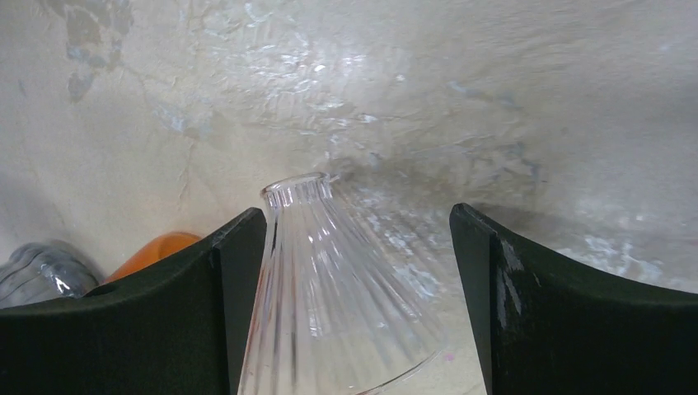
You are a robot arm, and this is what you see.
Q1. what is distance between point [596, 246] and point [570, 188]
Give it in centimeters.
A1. ~2.6cm

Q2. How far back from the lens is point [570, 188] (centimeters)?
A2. ~13.1cm

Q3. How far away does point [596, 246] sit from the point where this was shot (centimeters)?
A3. ~13.5cm

